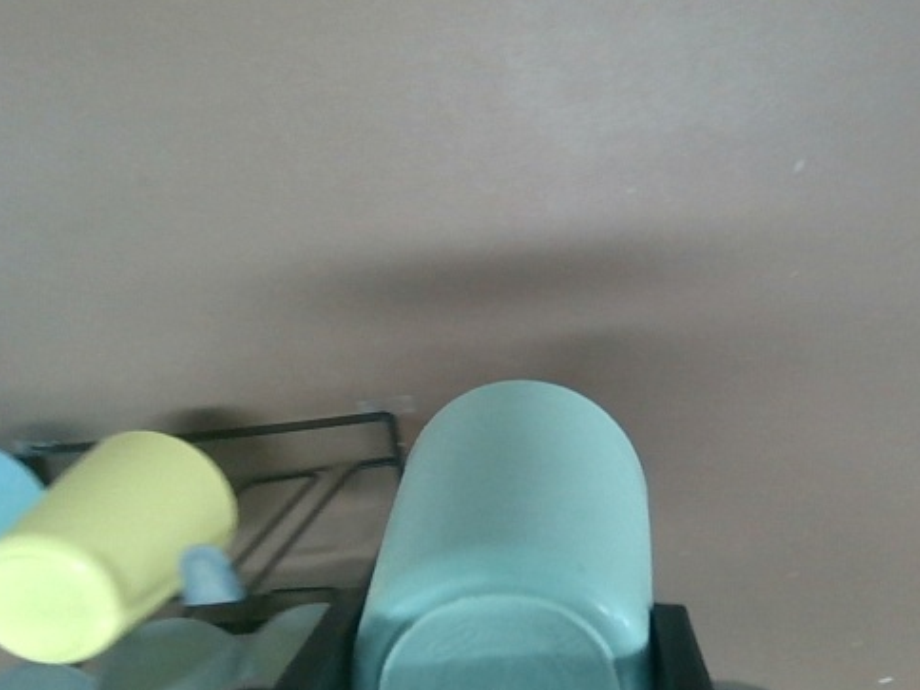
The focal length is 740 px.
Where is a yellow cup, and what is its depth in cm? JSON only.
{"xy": [99, 548], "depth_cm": 28.2}
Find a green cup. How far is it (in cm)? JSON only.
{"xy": [508, 580], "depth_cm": 13.3}
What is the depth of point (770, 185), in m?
0.39
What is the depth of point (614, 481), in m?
0.18
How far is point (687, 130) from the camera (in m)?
0.38
